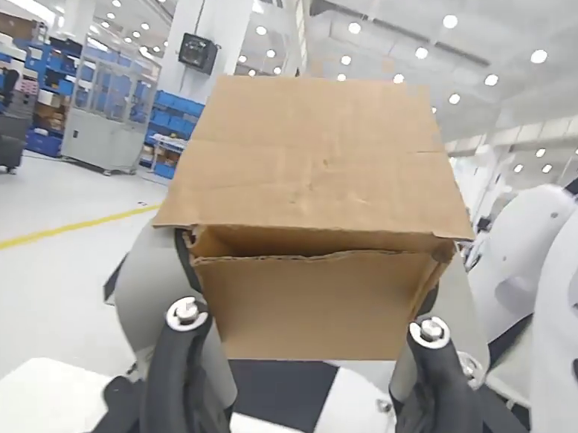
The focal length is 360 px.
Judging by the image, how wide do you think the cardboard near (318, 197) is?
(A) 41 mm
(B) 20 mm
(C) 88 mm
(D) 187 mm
C
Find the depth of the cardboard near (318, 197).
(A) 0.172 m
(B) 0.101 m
B
